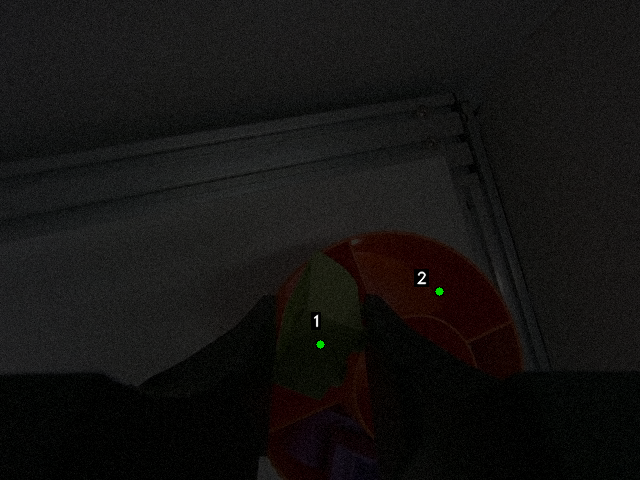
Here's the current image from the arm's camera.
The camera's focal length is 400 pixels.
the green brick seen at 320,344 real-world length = 0.047 meters
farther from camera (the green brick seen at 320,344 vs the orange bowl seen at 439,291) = the orange bowl
